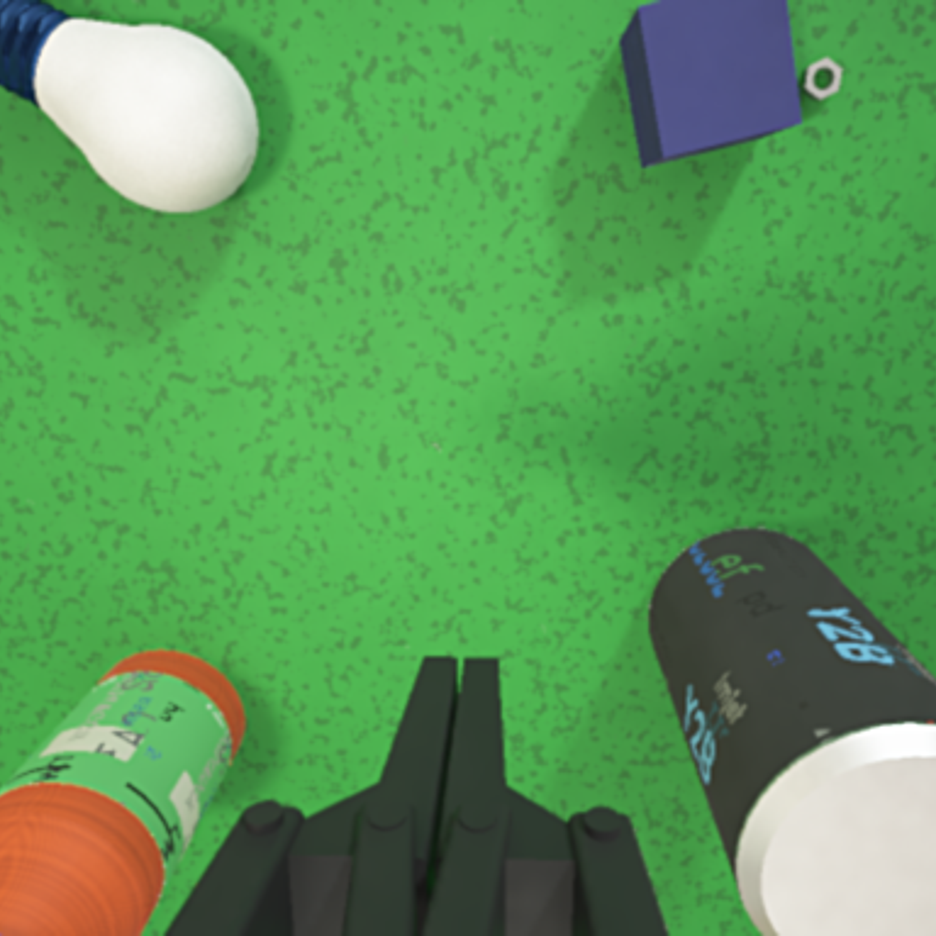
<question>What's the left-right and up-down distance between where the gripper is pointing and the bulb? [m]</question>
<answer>0.089 to the left; 0.113 up</answer>
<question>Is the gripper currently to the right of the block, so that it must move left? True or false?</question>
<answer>false</answer>
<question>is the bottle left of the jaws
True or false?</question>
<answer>true</answer>
